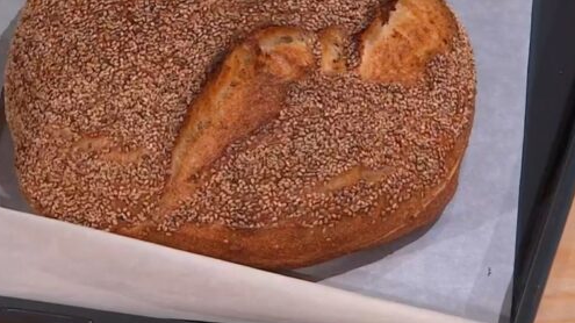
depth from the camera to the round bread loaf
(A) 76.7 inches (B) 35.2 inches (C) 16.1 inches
B
